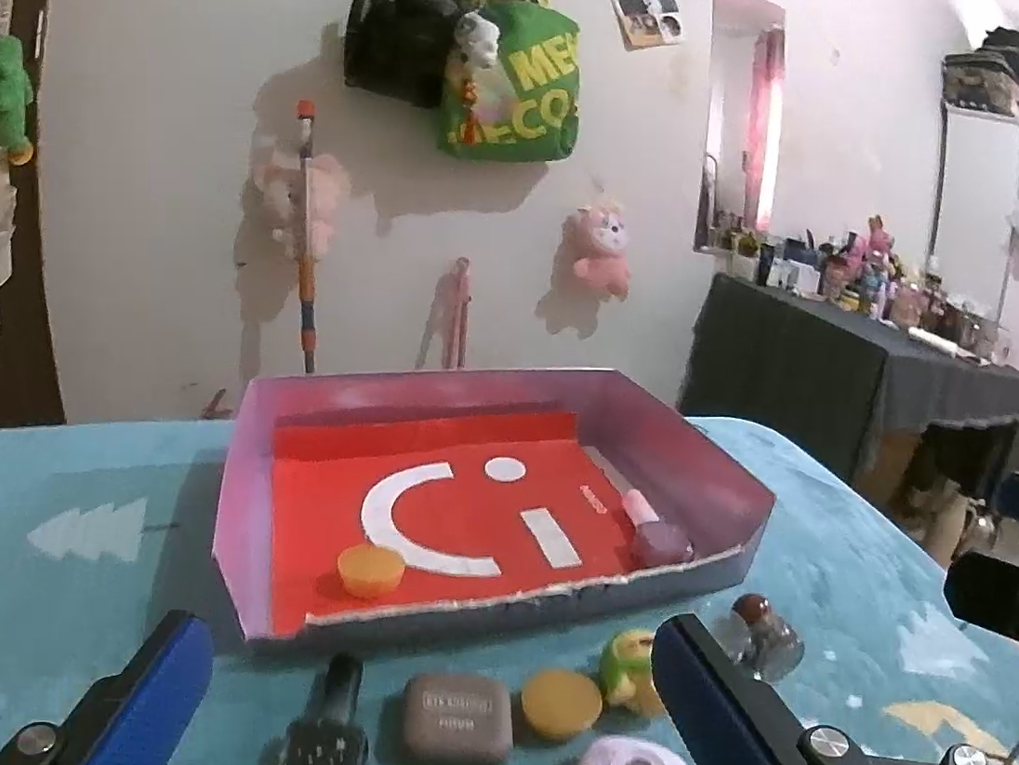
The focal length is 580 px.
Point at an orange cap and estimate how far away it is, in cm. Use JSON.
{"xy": [371, 569], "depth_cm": 30.6}
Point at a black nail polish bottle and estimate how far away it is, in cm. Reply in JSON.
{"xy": [327, 736], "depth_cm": 21.2}
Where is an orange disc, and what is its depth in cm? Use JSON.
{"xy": [562, 704], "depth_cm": 23.6}
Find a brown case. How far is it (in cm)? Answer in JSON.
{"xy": [457, 719], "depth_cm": 22.5}
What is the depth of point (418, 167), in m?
1.224
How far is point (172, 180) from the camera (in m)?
1.126
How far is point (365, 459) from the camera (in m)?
0.446
